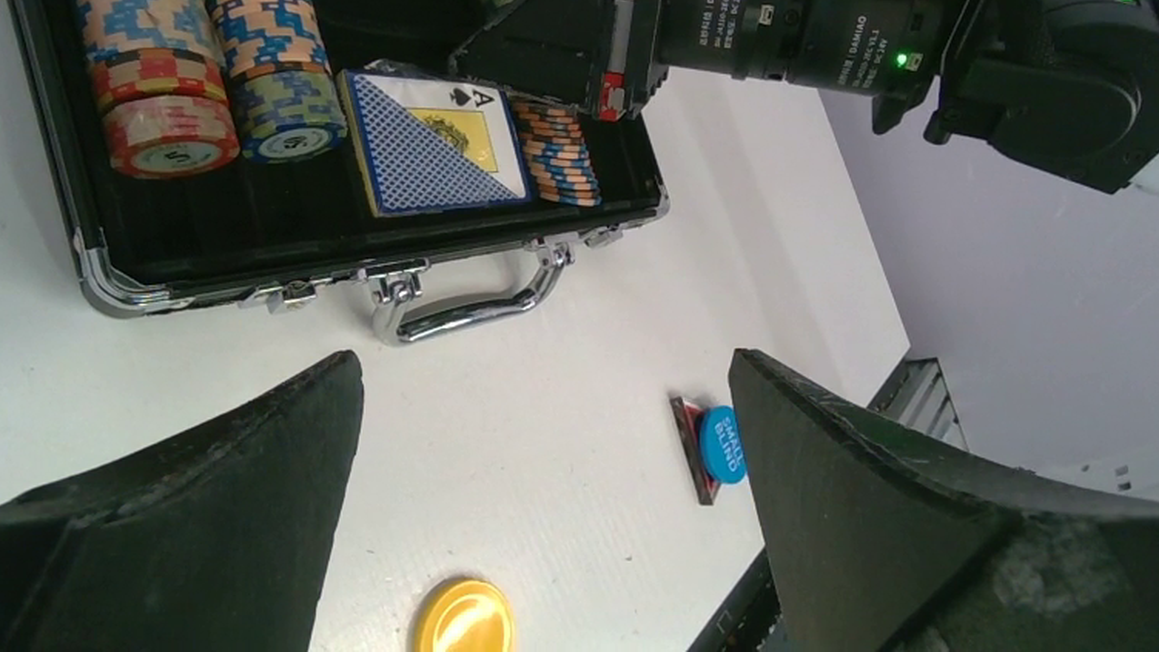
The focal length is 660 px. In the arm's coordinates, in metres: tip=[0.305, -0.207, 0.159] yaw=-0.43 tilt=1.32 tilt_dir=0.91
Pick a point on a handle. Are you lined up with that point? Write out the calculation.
Handle: pixel (398, 329)
Spot straight below the gripper: (284, 432)
Offset right in the image ≈ 0.039 m
Offset up in the image ≈ 0.047 m
Image right, in the arm's axes = (cos(yaw), sin(yaw)) = (cos(-0.43), sin(-0.43)) = (0.909, -0.417)
Image up, in the arm's axes = (-sin(yaw), cos(yaw)) = (0.417, 0.909)
Move = offset right × image right + offset up × image up = 0.039 × (0.909, -0.417) + 0.047 × (0.417, 0.909) = (0.055, 0.026) m
New position = tip + move = (0.305, -0.207) + (0.055, 0.026) = (0.360, -0.181) m
Distance to move = √(0.055² + 0.026²) = 0.061 m
Lined up (within 0.02 m)? 0.061 ≥ 0.02, so no
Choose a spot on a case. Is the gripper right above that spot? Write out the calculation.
Case: pixel (248, 235)
Spot straight below the gripper: (284, 432)
Offset right in the image ≈ -0.032 m
Offset up in the image ≈ 0.066 m
Image right, in the arm's axes = (cos(yaw), sin(yaw)) = (cos(-0.43), sin(-0.43)) = (0.909, -0.417)
Image up, in the arm's axes = (-sin(yaw), cos(yaw)) = (0.417, 0.909)
Move = offset right × image right + offset up × image up = -0.032 × (0.909, -0.417) + 0.066 × (0.417, 0.909) = (-0.002, 0.073) m
New position = tip + move = (0.305, -0.207) + (-0.002, 0.073) = (0.303, -0.134) m
Distance to move = √((-0.002)² + 0.073²) = 0.073 m
Lined up (within 0.02 m)? 0.073 ≥ 0.02, so no
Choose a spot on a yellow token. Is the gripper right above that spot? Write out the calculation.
Yellow token: pixel (466, 621)
Spot straight below the gripper: (284, 432)
Offset right in the image ≈ 0.089 m
Offset up in the image ≈ -0.074 m
Image right, in the arm's axes = (cos(yaw), sin(yaw)) = (cos(-0.43), sin(-0.43)) = (0.909, -0.417)
Image up, in the arm's axes = (-sin(yaw), cos(yaw)) = (0.417, 0.909)
Move = offset right × image right + offset up × image up = 0.089 × (0.909, -0.417) + (-0.074) × (0.417, 0.909) = (0.050, -0.104) m
New position = tip + move = (0.305, -0.207) + (0.050, -0.104) = (0.355, -0.311) m
Distance to move = √(0.050² + (-0.104)²) = 0.115 m
Lined up (within 0.02 m)? 0.115 ≥ 0.02, so no
